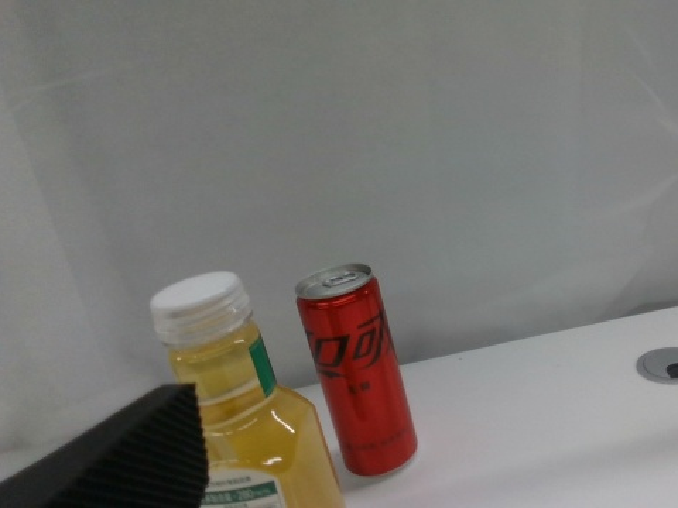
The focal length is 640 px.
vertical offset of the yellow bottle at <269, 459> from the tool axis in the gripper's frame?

Down 0.112 meters

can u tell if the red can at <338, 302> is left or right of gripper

Left

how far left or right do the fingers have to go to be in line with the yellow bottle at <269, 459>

Left 0.084 meters

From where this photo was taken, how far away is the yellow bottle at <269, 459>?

0.287 meters

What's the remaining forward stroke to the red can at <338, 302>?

0.277 meters

